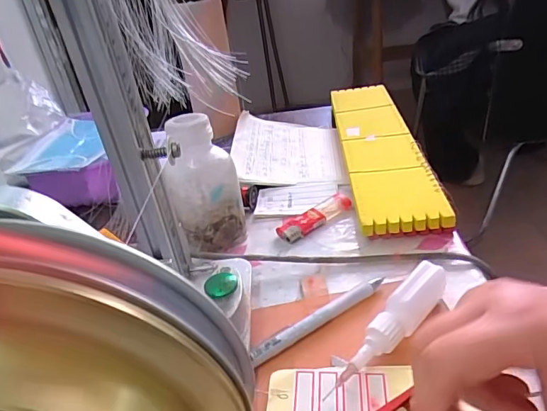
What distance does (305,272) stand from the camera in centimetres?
39.3

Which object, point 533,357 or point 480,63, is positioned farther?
point 480,63

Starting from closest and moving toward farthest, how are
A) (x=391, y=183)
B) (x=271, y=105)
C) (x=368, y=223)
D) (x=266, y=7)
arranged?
(x=368, y=223), (x=391, y=183), (x=266, y=7), (x=271, y=105)

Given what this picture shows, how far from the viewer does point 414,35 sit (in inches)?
70.11

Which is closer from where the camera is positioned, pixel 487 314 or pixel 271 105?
pixel 487 314

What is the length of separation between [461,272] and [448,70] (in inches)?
35.00

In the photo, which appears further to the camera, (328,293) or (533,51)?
(533,51)

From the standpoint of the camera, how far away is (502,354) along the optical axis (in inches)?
7.51

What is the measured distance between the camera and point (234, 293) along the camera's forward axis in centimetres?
30.9

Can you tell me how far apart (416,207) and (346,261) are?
0.082m

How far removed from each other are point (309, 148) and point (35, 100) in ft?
1.200

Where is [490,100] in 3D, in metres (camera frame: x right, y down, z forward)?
(0.556, -0.269, 1.150)

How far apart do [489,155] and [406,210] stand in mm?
1333

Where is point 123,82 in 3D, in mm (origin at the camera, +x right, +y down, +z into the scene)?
(-91, -75, 274)

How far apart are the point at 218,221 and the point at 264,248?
0.170ft

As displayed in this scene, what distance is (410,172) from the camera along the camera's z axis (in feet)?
1.509

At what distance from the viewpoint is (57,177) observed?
0.480 meters

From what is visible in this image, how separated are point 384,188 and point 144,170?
9.58 inches

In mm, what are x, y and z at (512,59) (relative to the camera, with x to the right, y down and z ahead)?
(571, -349, 1072)

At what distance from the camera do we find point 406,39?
5.841 feet

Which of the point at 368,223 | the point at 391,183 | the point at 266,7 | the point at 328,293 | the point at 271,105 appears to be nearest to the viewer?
the point at 328,293

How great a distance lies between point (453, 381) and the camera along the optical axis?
0.191 meters

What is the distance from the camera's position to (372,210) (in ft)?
1.347
